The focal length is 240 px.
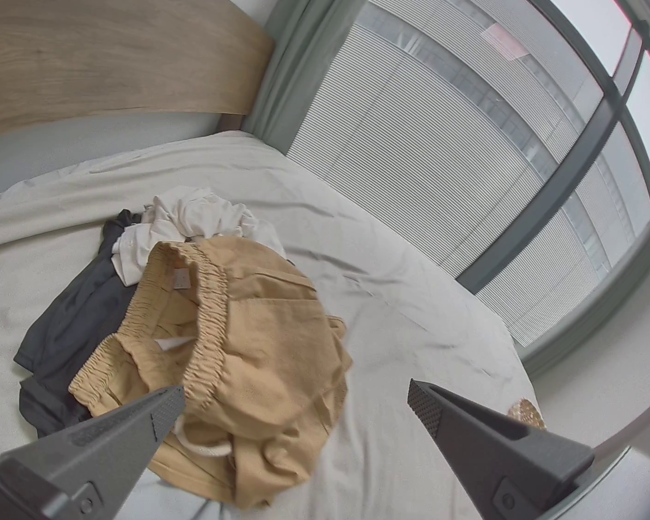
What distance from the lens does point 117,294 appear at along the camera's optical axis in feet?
0.708

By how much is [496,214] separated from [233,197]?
1.465 m

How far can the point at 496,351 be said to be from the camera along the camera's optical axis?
92.8cm

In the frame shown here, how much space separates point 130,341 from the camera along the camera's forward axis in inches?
6.59

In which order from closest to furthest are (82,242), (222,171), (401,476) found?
(82,242), (401,476), (222,171)

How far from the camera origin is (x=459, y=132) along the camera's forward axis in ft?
3.680

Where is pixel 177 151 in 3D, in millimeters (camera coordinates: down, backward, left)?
(-320, -576, 417)

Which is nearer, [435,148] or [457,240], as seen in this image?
[435,148]

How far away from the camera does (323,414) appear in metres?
0.258

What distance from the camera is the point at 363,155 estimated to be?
1.243 meters

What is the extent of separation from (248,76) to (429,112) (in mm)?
901

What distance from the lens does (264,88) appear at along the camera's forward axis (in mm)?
976

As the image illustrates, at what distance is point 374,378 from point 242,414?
1.037 feet

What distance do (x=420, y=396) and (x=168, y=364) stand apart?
0.207 metres

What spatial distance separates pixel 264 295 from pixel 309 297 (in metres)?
0.059

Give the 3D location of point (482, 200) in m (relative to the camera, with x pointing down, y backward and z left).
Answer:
(-0.346, -1.268, -0.927)

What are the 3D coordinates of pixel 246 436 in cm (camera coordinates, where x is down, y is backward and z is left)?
(15.3, -16.9, 6.4)

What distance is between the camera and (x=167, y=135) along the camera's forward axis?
0.648 metres

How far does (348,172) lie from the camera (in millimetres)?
1291

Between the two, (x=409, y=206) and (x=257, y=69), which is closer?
(x=257, y=69)

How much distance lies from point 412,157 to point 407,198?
22.6cm

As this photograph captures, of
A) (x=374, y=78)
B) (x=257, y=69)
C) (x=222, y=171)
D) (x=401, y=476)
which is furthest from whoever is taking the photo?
(x=374, y=78)

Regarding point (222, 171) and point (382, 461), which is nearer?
point (382, 461)
